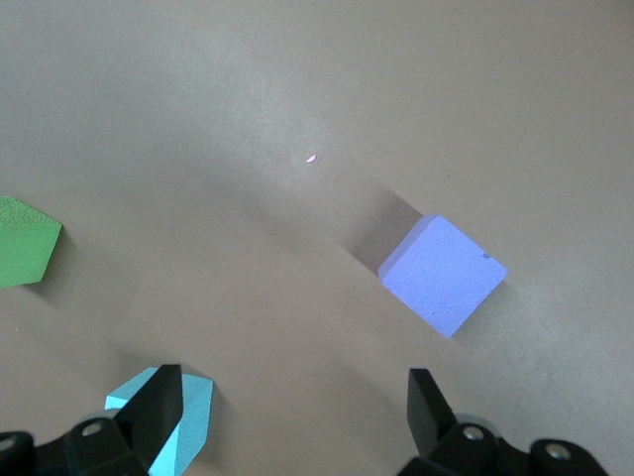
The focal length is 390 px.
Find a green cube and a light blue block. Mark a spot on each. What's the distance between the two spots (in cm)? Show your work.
Green cube: at (24, 254), depth: about 32.8 cm
Light blue block: at (194, 421), depth: about 31.2 cm
Gap across the image: about 20.5 cm
Depth gap = 32.8 - 31.2 = 1.6 cm
Total distance = sqrt(gap across the image^2 + depth gap^2) = sqrt(20.5^2 + 1.6^2) = 20.6 cm
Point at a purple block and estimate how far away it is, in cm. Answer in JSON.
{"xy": [441, 275], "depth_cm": 25.1}
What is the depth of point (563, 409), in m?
0.303
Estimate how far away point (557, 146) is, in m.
0.295
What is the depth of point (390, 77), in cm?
30.9
